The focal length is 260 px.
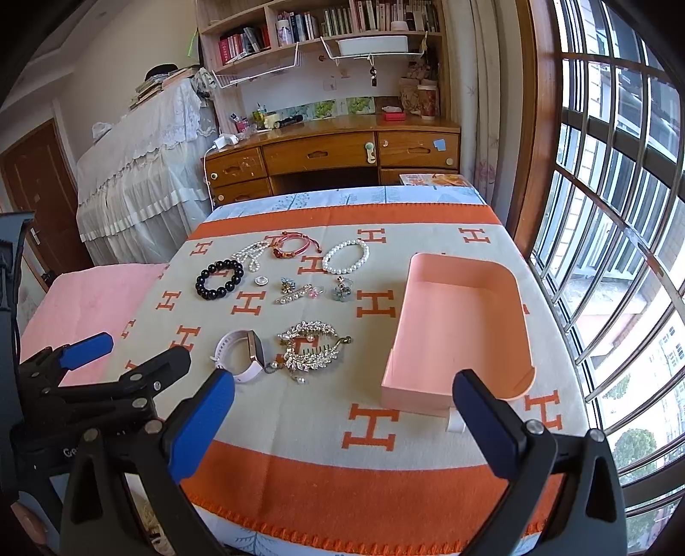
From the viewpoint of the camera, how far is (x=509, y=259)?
34.0 centimetres

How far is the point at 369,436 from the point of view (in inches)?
8.16

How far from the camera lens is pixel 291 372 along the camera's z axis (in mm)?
264

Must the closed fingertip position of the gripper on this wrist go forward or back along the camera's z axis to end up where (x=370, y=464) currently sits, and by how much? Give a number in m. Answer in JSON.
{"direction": "forward", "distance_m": 0.060}

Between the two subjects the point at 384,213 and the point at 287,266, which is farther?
the point at 384,213

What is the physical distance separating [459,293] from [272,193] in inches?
42.20

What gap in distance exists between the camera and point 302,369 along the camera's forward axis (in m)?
0.261

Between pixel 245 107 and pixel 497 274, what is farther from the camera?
pixel 245 107

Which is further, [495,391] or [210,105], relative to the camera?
[210,105]

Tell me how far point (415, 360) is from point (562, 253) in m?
0.799

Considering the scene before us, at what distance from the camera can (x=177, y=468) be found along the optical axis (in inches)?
2.15

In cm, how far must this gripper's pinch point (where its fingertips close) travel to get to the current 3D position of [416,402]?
10.3

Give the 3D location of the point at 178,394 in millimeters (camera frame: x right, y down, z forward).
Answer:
(-199, 120, 255)

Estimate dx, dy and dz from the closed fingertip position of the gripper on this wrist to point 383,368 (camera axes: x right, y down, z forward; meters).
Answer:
(0.040, 0.038, 0.125)

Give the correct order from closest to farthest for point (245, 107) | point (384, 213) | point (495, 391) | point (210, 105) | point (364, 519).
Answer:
point (364, 519), point (495, 391), point (384, 213), point (210, 105), point (245, 107)

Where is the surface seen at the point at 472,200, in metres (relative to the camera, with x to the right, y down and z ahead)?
(0.273, -0.201, 0.482)

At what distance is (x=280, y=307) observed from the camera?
0.334 m

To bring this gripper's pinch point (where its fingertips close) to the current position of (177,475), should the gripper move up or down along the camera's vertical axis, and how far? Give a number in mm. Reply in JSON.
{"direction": "down", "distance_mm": 19}

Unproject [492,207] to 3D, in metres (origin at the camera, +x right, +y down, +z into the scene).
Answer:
(0.643, -0.376, 0.951)

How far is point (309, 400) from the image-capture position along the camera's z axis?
0.786 ft

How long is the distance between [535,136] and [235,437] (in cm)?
98.2

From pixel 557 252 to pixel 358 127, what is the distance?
870mm

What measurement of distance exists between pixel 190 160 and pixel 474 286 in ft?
4.639

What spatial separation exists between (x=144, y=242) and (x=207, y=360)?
151.3 centimetres

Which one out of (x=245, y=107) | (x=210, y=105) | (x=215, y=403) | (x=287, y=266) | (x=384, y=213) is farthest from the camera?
(x=245, y=107)

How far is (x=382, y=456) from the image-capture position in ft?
0.630

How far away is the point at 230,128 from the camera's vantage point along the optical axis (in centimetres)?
117.8
